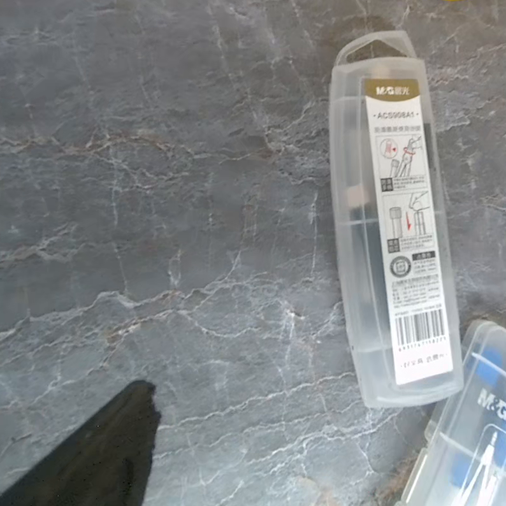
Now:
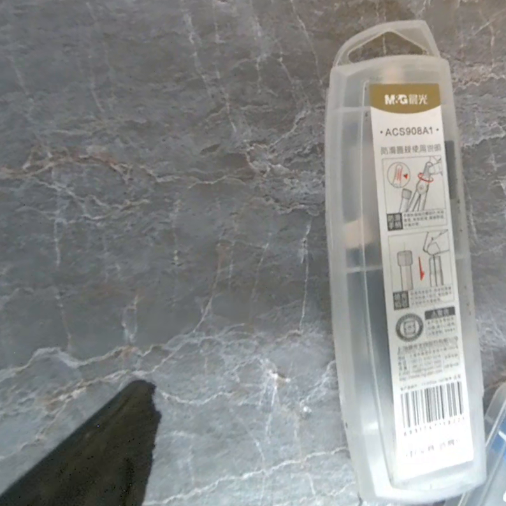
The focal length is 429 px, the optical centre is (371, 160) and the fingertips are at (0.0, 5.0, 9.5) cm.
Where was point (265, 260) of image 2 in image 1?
[282, 222]
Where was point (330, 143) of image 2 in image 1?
[333, 126]
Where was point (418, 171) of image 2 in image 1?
[403, 146]
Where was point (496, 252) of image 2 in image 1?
[465, 216]
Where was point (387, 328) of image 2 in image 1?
[383, 267]
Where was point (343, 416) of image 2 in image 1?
[350, 342]
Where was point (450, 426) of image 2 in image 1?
[434, 344]
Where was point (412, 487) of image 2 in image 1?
[407, 392]
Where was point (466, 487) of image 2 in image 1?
[448, 392]
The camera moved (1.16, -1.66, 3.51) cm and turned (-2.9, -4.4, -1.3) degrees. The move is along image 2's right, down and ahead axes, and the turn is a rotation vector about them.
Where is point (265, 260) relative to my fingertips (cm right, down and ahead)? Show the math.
In image 1: (282, 222)
Lens distortion: small
Without the rotation = (282, 222) rotated by (2.9, 4.4, 1.3) degrees = (315, 198)
Shift in y = 198 - 260 = -62 px
Pixels from centre = 198 - 160 = 38 px
Depth = (focal length * move down - pixels from centre * move ahead) / shift = (429 * (-1.66) - 38 * 3.51) / (-62) = (-712.14 - 133.38) / (-62) = -845.52 / (-62) = 13.6 cm
Right of the camera ≈ -3.4 cm
Down from the camera ≈ 3.0 cm
From the fingertips = (right, down, depth) - fingertips = (-3.4, 3.0, 13.6) - (0.0, 5.0, 9.5) = (-3.4, -2.0, 4.1) cm
Is that point where the fingertips would close? no
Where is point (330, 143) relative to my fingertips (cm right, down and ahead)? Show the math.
In image 1: (333, 126)
Lens distortion: small
Without the rotation = (333, 126) rotated by (2.9, 4.4, 1.3) degrees = (367, 104)
Shift in y = 104 - 143 = -39 px
Pixels from centre = 104 - 160 = -56 px
Depth = (focal length * move down - pixels from centre * move ahead) / shift = (429 * (-1.66) - (-56) * 3.51) / (-39) = (-712.14 - (-196.56)) / (-39) = -515.58 / (-39) = 13.2 cm
Right of the camera = (x - centre x) * depth / focal length = (330 - 371) * 13.2 / 429 = -1.3 cm
Down from the camera = (y - centre y) * depth / focal length = (143 - 160) * 13.2 / 429 = -0.5 cm
From the fingertips = (right, down, depth) - fingertips = (-1.3, -0.5, 13.2) - (0.0, 5.0, 9.5) = (-1.3, -5.5, 3.7) cm
Is that point where the fingertips would close? no
